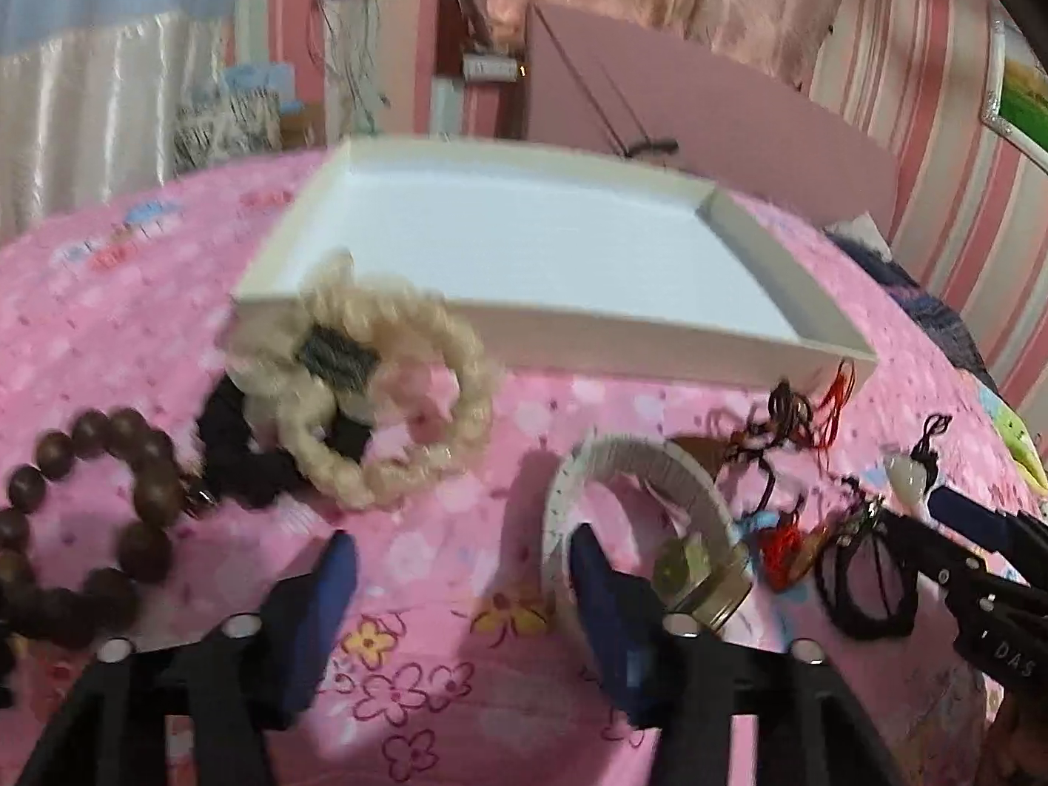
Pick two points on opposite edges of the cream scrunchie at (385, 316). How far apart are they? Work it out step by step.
Real size ≈ 6.2 cm
Opposite edges: (293, 455), (443, 303)
Apparent size = √((443 - 293)² + (455 - 303)²) = 214 px
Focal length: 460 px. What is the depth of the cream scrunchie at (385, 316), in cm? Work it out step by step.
Depth = focal length × real size / apparent size = 460 × 6.2 / 214 = 13.3 cm
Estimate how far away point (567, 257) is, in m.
0.26
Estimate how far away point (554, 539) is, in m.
0.12
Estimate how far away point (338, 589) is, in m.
0.10
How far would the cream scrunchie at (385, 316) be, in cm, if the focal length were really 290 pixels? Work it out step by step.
Depth = focal length × real size / apparent size = 290 × 6.2 / 214 = 8.4 cm
